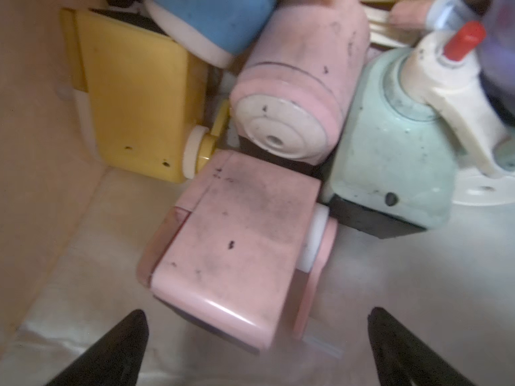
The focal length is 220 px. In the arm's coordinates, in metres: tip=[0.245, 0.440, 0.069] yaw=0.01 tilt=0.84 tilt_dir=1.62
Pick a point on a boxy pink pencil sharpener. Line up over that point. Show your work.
Boxy pink pencil sharpener: at (238, 249)
Going straight down, the gripper lands at: (257, 324)
Offset right in the picture ≈ -0.008 m
Offset up in the picture ≈ 0.027 m
Picture right, in the arm's axes = (cos(yaw), sin(yaw)) = (cos(0.01), sin(0.01)) = (1.000, 0.010)
Picture up, in the arm's axes = (-sin(yaw), cos(yaw)) = (-0.010, 1.000)
Move = offset right × picture right + offset up × picture up = -0.008 × (1.000, 0.010) + 0.027 × (-0.010, 1.000) = (-0.008, 0.027) m
Goal = tip + move = (0.245, 0.440) + (-0.008, 0.027) = (0.237, 0.467) m
Length of the move = √((-0.008)² + 0.027²) = 0.028 m
Lined up to begin with (within 0.02 m)? 0.028 ≥ 0.02, so no
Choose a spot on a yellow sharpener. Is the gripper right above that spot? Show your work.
Yellow sharpener: at (137, 103)
Going straight down, the gripper lands at: (257, 324)
Offset right in the picture ≈ -0.068 m
Offset up in the picture ≈ 0.103 m
Picture right, in the arm's axes = (cos(yaw), sin(yaw)) = (cos(0.01), sin(0.01)) = (1.000, 0.010)
Picture up, in the arm's axes = (-sin(yaw), cos(yaw)) = (-0.010, 1.000)
Move = offset right × picture right + offset up × picture up = -0.068 × (1.000, 0.010) + 0.103 × (-0.010, 1.000) = (-0.069, 0.102) m
Goal = tip + move = (0.245, 0.440) + (-0.069, 0.102) = (0.176, 0.542) m
Length of the move = √((-0.069)² + 0.102²) = 0.123 m
Lined up (within 0.02 m)? 0.123 ≥ 0.02, so no
